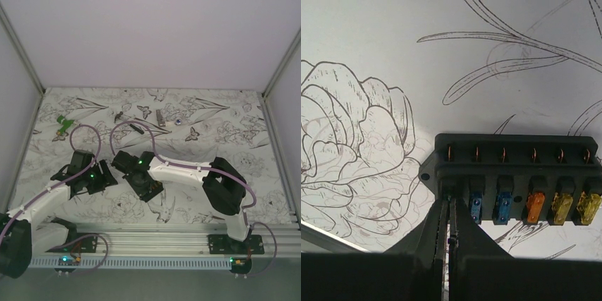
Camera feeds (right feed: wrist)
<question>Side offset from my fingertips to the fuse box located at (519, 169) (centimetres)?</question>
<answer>Right: 4 cm.</answer>
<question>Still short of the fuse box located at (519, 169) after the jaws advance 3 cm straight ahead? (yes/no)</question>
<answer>No.</answer>
